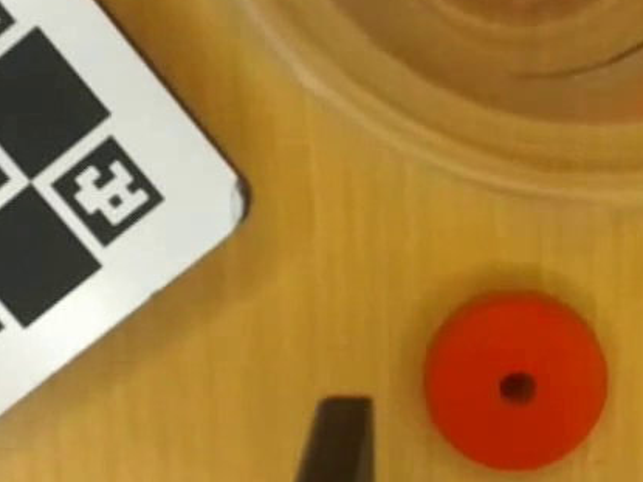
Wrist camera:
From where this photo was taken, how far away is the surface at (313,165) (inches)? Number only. 9.1
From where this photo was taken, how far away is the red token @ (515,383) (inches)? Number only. 9.0
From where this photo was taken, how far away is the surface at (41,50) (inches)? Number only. 8.3
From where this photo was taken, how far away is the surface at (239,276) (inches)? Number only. 9.2
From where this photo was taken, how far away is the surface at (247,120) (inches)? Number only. 9.1
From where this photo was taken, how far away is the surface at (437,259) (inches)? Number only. 9.1
